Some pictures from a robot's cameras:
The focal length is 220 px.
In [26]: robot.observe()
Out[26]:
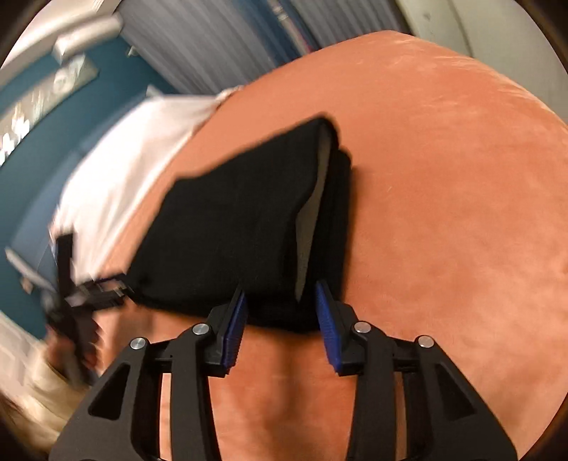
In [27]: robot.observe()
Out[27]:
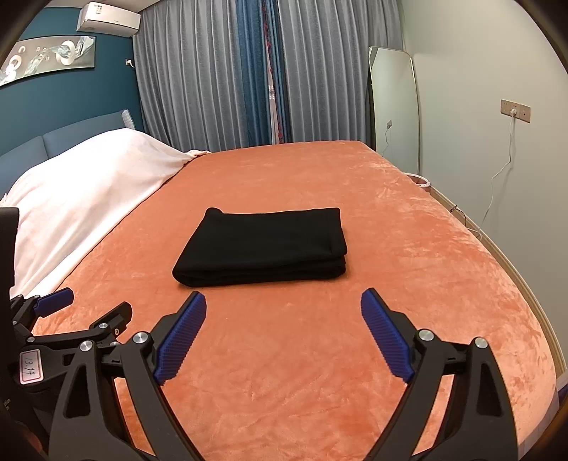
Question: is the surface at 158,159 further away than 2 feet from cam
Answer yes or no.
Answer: Yes.

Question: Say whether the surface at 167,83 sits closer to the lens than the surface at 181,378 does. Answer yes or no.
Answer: No.

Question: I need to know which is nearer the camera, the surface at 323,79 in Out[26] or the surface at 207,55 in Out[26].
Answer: The surface at 323,79 in Out[26].

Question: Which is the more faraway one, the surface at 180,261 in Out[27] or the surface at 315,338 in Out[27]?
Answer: The surface at 180,261 in Out[27].

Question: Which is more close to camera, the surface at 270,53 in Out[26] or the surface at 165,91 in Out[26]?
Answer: The surface at 270,53 in Out[26].

